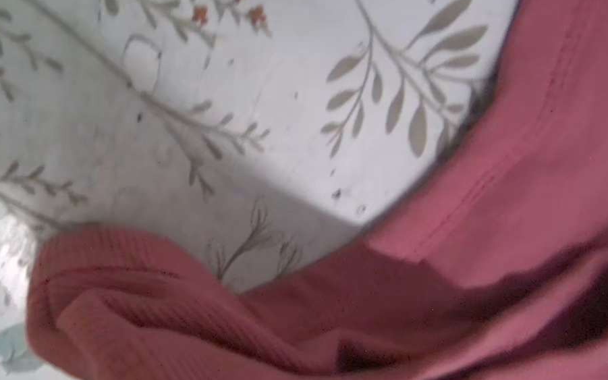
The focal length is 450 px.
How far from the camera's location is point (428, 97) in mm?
136

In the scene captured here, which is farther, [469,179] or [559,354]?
[559,354]

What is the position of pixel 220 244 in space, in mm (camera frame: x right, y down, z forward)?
(-24, 14, 126)

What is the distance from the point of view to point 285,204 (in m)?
0.130

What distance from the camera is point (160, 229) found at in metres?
0.116

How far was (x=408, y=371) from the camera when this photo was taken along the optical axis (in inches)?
6.14

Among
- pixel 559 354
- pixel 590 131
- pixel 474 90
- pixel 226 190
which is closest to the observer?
pixel 226 190

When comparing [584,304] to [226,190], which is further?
[584,304]

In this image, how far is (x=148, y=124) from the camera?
0.103 meters

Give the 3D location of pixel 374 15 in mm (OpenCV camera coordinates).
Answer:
(15, -39, 118)

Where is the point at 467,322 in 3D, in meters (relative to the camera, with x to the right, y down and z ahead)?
(0.049, 0.041, 0.175)

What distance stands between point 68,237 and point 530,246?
0.143 m

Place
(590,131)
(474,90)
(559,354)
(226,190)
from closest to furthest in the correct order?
(226,190) → (474,90) → (590,131) → (559,354)

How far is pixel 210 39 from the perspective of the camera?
102 mm

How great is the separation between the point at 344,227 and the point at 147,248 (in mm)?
59

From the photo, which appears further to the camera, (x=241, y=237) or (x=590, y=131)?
(x=590, y=131)

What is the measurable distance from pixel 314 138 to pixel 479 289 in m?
0.081

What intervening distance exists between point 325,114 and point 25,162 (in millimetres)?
76

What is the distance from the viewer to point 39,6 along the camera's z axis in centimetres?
8.1

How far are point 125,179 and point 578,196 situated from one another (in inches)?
5.48

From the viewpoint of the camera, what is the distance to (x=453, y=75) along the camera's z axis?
0.447 feet

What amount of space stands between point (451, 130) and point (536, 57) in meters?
0.025

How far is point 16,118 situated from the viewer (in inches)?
3.45
